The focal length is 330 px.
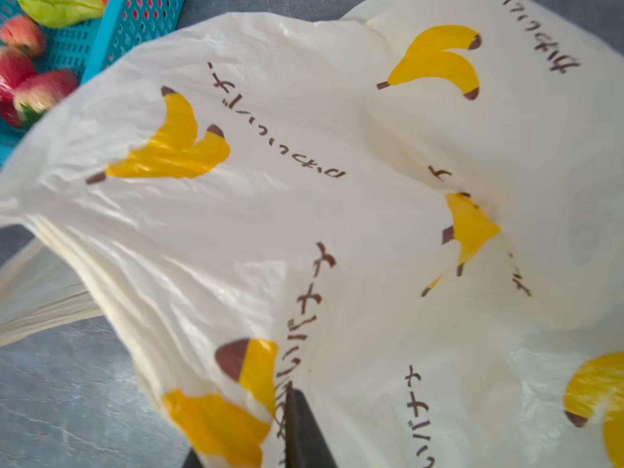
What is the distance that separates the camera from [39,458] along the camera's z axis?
27.8cm

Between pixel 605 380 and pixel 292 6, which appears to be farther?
pixel 292 6

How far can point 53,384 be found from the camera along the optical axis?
0.29 metres

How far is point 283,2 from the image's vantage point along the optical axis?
310mm

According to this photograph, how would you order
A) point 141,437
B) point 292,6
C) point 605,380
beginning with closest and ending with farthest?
point 605,380 → point 141,437 → point 292,6

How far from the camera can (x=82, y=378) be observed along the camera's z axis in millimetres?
284

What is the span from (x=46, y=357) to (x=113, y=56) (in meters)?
0.27

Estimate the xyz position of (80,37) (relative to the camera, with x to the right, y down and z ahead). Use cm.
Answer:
(-26.4, -21.1, 32.9)

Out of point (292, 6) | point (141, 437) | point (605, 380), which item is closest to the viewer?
point (605, 380)

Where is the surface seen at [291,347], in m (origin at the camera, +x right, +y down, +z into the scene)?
(-0.007, 0.032, 0.101)

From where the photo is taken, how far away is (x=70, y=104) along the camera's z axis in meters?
0.10

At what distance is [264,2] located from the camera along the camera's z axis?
12.28 inches

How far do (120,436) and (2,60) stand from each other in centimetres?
36.3

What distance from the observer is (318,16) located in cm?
30.4

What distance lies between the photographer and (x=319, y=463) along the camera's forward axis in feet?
0.22

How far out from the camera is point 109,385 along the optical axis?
0.28m

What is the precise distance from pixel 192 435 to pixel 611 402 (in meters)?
0.26

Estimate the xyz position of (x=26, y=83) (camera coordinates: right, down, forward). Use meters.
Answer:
(-0.277, -0.136, 0.272)

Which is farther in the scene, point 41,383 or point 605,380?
point 41,383

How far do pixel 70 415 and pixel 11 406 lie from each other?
0.238 ft

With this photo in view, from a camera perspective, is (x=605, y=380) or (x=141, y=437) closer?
(x=605, y=380)

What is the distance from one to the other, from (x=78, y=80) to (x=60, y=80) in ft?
0.10

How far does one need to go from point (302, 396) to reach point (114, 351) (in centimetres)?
28.1
